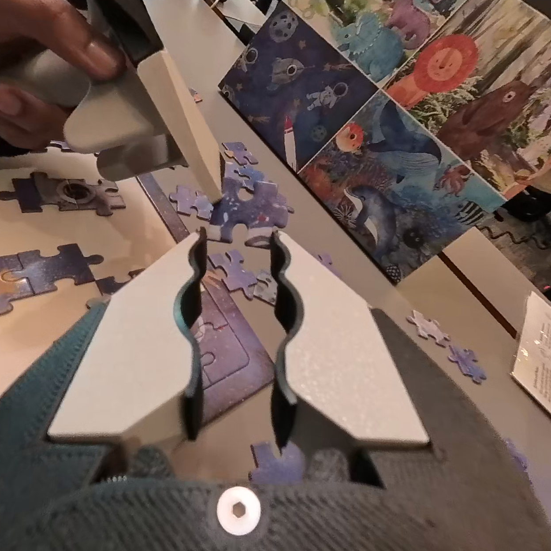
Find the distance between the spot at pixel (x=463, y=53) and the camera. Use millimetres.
317 mm.
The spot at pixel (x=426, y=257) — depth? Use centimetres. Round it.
34 cm.
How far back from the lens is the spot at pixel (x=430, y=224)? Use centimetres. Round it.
33 cm.
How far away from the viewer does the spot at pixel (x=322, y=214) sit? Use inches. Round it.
14 in.
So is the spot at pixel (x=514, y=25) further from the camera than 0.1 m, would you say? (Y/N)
Y.
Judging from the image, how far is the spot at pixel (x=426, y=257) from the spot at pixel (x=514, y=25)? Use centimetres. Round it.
20 cm.
